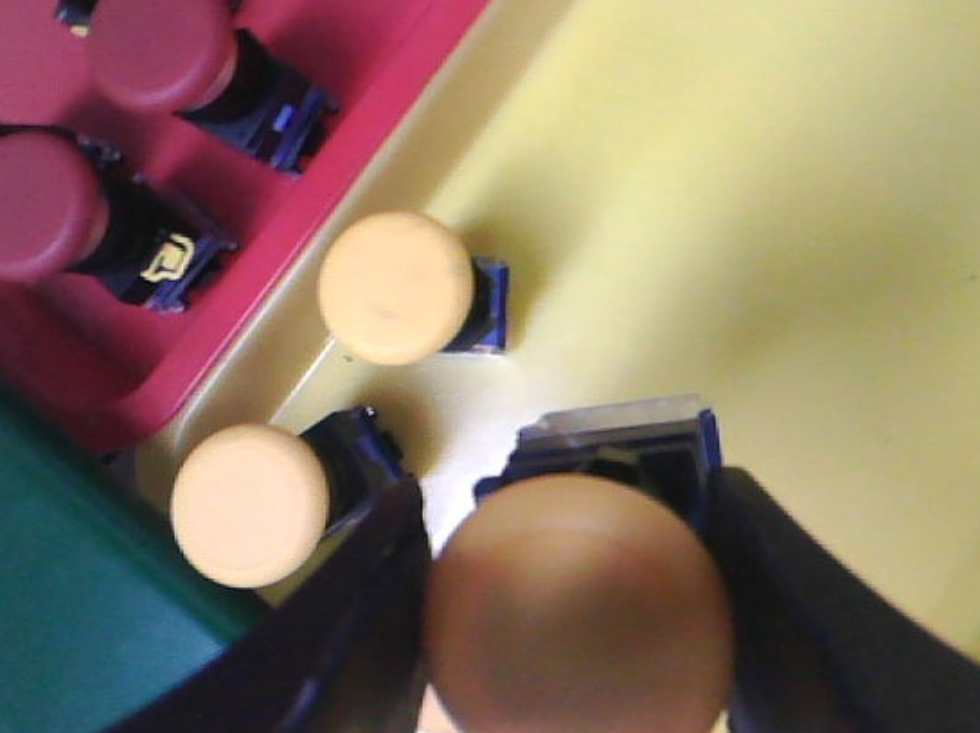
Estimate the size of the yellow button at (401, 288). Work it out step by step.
Physical span: about 3.8 cm
Opposite edges: (319, 288), (472, 288)
Span in pixels = 472 - 319 = 153 px
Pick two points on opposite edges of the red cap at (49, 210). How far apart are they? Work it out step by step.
Physical span: about 3.7 cm
Opposite edges: (49, 133), (49, 275)
Span in pixels = 275 - 133 = 142 px
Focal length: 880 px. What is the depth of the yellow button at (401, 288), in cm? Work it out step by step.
Depth = focal length * physical span / span in pixels = 880 * 3.8 / 153 = 21.9 cm
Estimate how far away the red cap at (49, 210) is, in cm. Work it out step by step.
Depth = focal length * physical span / span in pixels = 880 * 3.7 / 142 = 22.9 cm
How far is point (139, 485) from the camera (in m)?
0.266
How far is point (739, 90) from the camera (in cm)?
29.0
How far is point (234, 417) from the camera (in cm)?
28.2
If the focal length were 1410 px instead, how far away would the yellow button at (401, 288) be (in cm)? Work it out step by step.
Depth = focal length * physical span / span in pixels = 1410 * 3.8 / 153 = 35.0 cm
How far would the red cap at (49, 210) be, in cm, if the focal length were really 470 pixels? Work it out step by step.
Depth = focal length * physical span / span in pixels = 470 * 3.7 / 142 = 12.2 cm
